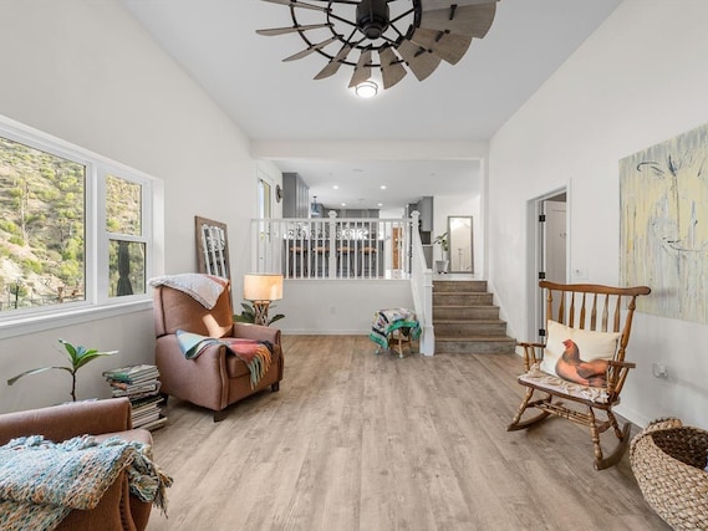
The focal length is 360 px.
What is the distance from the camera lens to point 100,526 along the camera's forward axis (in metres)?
1.19

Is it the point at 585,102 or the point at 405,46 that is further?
the point at 585,102

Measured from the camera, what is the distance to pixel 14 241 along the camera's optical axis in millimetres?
2245

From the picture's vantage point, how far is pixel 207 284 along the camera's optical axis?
326 cm

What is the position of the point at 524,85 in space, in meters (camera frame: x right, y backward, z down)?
(1.89, -3.88, -1.99)

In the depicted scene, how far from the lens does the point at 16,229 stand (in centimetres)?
226

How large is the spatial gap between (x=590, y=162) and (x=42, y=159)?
4.13 m

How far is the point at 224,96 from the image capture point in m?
4.33

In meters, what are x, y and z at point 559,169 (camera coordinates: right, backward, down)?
(2.08, -3.54, -0.97)

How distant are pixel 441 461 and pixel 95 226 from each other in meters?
2.93

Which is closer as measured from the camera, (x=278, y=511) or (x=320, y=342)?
(x=278, y=511)

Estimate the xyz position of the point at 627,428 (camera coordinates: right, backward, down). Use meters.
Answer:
(1.78, -2.25, 1.06)

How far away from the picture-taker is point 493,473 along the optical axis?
1975 millimetres

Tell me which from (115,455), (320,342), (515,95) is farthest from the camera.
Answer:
(320,342)

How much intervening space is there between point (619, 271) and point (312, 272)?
4.30 metres

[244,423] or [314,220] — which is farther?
[314,220]

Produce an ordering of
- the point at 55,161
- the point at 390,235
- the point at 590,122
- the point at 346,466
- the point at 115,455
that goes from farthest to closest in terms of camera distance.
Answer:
the point at 390,235 → the point at 590,122 → the point at 55,161 → the point at 346,466 → the point at 115,455

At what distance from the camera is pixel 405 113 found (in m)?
4.71

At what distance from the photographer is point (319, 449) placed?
7.46 feet

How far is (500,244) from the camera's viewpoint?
17.1ft

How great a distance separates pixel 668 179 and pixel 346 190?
25.7 ft

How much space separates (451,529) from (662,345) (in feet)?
6.23

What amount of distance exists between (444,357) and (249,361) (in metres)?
2.55
